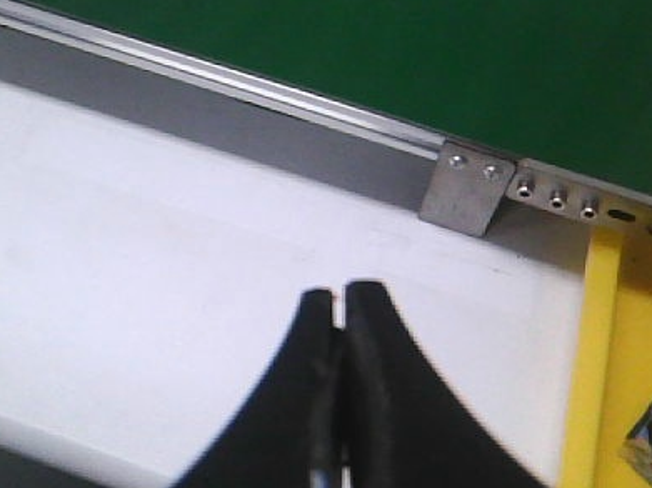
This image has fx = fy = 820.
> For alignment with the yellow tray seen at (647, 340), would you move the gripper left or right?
right
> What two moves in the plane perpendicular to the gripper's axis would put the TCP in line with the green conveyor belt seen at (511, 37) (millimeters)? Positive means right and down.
78, 27
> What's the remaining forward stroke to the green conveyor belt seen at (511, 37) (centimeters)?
28.5
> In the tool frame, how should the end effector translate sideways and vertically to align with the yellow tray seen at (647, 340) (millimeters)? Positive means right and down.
140, 157
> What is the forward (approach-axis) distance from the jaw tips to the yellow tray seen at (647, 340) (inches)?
8.9
